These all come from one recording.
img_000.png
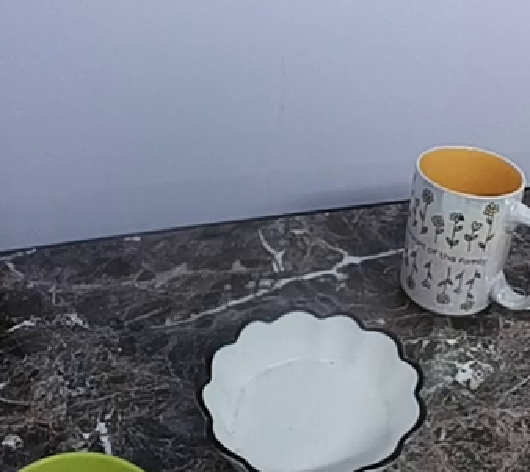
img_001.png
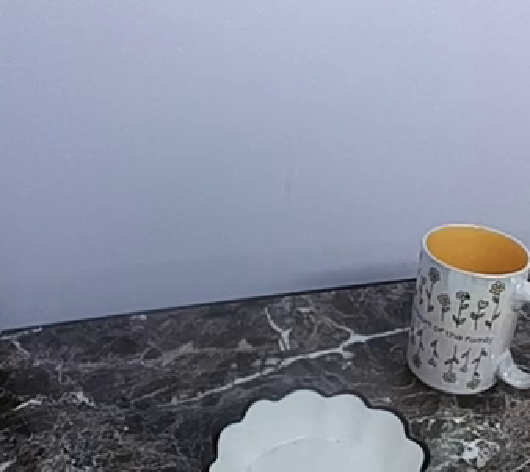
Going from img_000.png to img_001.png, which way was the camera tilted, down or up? up
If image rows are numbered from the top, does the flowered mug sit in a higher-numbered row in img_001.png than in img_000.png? yes
